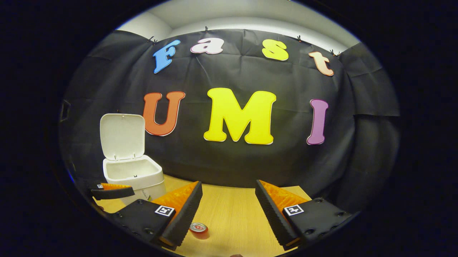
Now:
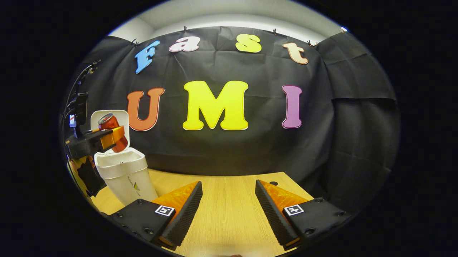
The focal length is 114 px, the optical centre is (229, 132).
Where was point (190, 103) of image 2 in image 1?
[214, 112]
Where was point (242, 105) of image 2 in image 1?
[268, 118]
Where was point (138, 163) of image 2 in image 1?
[154, 177]
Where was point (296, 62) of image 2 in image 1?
[322, 74]
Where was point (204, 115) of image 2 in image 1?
[228, 127]
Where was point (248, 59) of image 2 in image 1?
[276, 68]
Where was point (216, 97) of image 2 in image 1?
[242, 107]
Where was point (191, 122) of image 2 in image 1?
[214, 132]
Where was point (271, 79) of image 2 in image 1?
[298, 91]
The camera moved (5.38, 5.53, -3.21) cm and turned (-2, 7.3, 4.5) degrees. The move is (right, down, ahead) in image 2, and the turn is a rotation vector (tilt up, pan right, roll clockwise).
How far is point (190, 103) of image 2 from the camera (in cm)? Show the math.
Match in image 1: (214, 112)
Lens distortion: too large to triangulate
Depth by eye ≈ 60.4 cm
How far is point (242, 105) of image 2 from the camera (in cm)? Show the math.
Match in image 1: (268, 118)
Lens distortion: too large to triangulate
Depth by eye ≈ 62.3 cm
